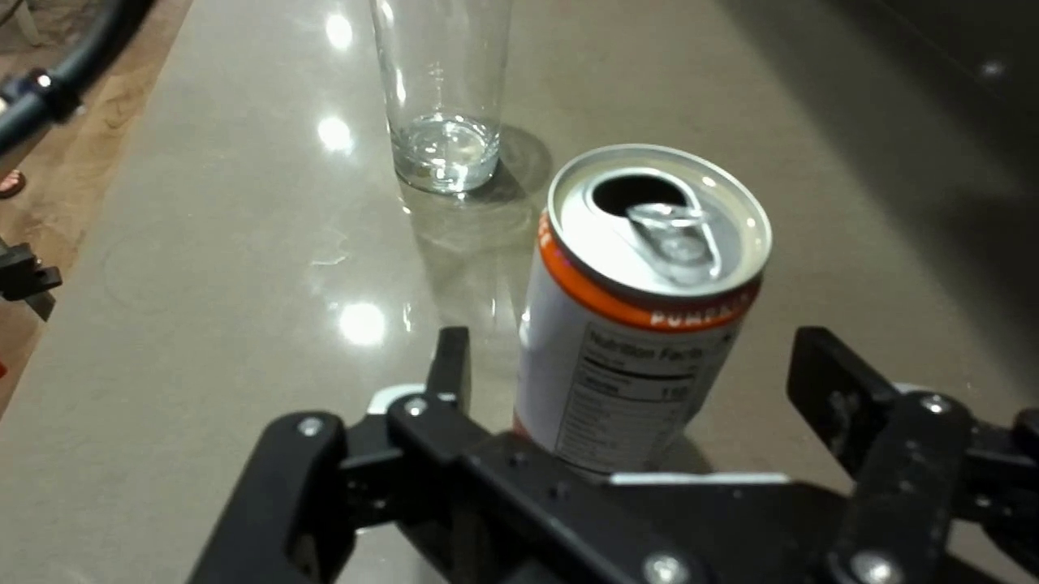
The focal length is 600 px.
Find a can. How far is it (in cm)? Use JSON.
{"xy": [637, 316], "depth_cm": 13.9}
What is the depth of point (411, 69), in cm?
28.6
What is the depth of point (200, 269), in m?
0.292
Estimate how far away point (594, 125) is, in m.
0.402
